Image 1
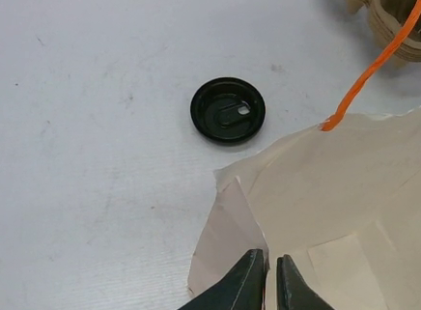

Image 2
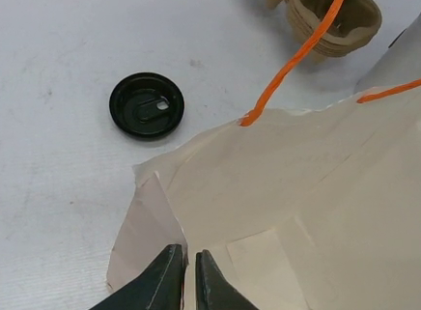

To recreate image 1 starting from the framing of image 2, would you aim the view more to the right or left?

left

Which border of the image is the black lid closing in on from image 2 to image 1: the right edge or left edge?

right edge

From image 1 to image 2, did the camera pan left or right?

right

